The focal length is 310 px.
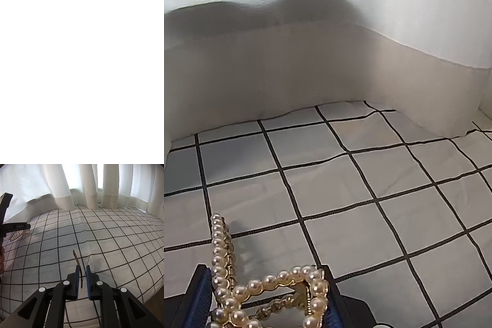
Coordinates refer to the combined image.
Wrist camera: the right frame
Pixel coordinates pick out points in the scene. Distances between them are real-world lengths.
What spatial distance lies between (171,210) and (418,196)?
5.86 inches

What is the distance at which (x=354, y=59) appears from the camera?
0.23 m

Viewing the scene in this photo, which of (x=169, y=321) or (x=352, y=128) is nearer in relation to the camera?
(x=169, y=321)

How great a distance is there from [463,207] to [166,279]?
18.0cm

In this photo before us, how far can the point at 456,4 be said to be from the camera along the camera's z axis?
16.1 cm

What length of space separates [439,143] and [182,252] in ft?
0.65

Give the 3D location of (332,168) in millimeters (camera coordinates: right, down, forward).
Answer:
(3, 3, 195)

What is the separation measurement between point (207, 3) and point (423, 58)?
144 mm

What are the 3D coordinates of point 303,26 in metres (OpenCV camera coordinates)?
(-0.013, -0.096, 0.200)

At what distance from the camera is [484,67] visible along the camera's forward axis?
0.20 m

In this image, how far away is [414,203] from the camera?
18.5cm

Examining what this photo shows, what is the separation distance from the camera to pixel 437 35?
182 mm

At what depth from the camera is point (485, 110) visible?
287 millimetres

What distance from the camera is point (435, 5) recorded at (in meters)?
0.17

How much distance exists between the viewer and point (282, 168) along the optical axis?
189 mm

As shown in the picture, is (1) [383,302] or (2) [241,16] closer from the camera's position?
(1) [383,302]

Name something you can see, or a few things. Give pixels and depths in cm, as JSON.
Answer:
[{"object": "checked cloth", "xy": [413, 241], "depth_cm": 16.6}]

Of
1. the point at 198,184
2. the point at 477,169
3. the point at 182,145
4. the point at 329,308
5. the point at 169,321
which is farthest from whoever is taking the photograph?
the point at 477,169
